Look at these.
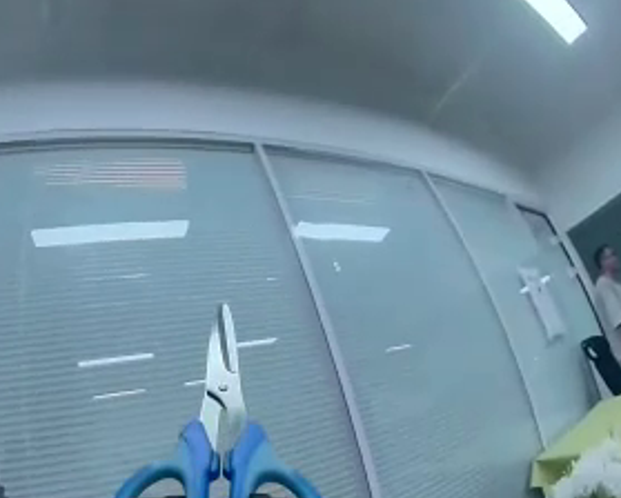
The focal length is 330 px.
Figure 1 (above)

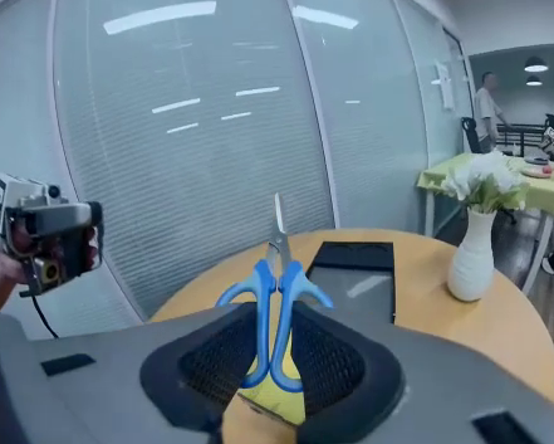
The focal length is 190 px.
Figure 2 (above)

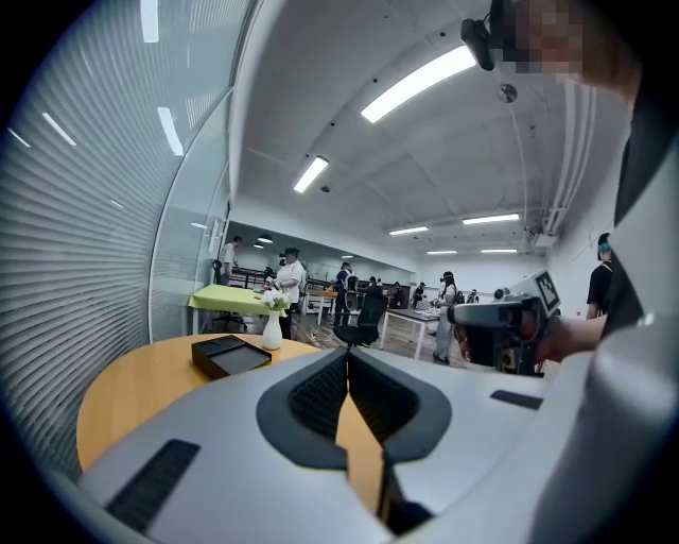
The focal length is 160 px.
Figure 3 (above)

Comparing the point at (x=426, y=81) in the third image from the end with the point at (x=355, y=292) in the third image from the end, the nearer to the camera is the point at (x=355, y=292) in the third image from the end.
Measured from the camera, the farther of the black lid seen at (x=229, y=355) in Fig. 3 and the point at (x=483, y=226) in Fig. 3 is the point at (x=483, y=226) in Fig. 3.
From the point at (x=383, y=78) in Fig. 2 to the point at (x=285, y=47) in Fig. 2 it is 0.71 meters.
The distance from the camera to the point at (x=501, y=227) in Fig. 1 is 2.41 meters.
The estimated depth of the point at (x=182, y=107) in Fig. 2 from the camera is 0.60 meters.
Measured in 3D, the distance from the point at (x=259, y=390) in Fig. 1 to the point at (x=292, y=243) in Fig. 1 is 0.58 meters.
